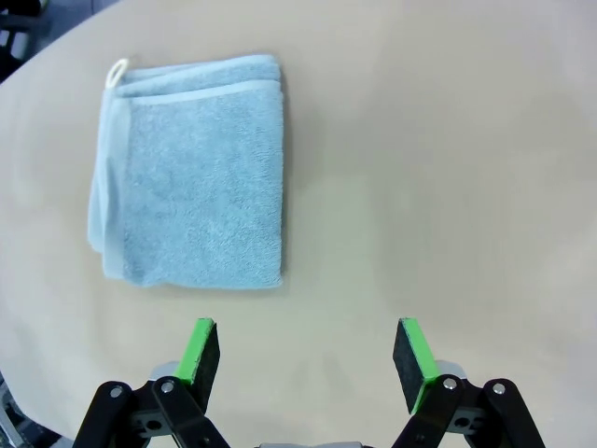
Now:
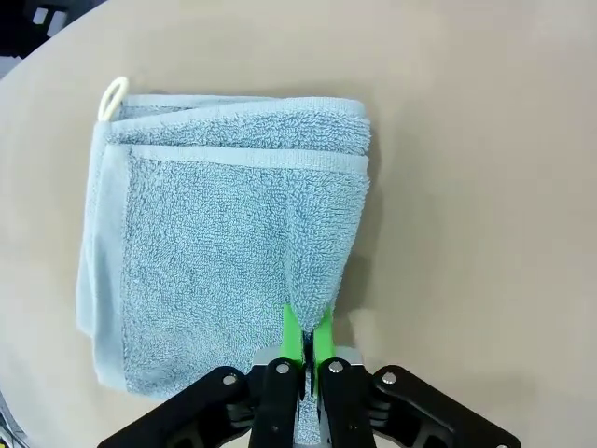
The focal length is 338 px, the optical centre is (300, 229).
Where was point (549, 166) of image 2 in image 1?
[392, 69]
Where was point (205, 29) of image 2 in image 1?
[174, 24]
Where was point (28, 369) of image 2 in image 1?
[33, 333]
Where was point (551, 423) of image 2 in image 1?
[455, 259]
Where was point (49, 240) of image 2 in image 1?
[59, 193]
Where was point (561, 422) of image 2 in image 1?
[464, 258]
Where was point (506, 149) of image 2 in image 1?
[360, 64]
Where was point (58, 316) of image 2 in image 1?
[65, 259]
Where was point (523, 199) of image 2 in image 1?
[376, 91]
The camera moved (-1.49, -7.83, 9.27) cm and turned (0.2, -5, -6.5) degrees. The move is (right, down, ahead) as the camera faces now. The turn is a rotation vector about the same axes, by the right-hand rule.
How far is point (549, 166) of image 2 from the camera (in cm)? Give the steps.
Same point in image 1: (392, 69)
Lens distortion: too large to triangulate
Depth ≈ 12.3 cm
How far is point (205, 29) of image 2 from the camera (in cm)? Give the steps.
Same point in image 1: (174, 24)
Lens distortion: too large to triangulate
Depth ≈ 16.4 cm
